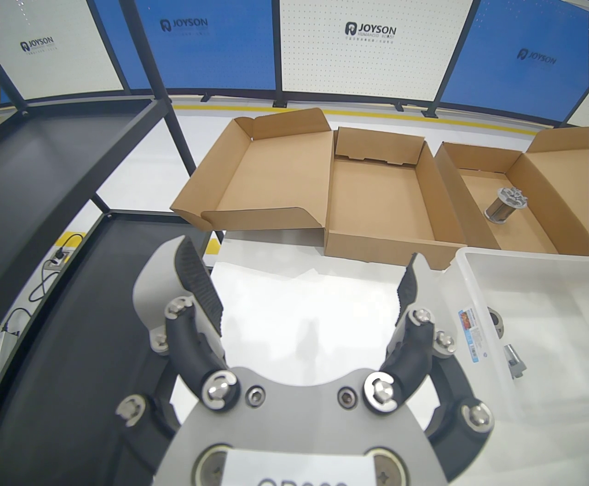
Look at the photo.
The nearer to the camera, of the black shelf rack at (69, 193) and the surface at (410, 391), is the surface at (410, 391).
Going straight from the black shelf rack at (69, 193) to the surface at (466, 65) covers 262.1 centimeters.
The surface at (181, 52) lies at roughly 170.2 centimeters from the camera.
Between the surface at (443, 14) and the surface at (393, 243), the one that comes first in depth is the surface at (393, 243).
Looking through the camera, the surface at (498, 348) is about 21.5 centimeters away.
From the viewpoint of this photo, the surface at (417, 345) is 7.3 centimeters away.
The camera's distance to the surface at (466, 65) comes out to 165.0 centimeters.
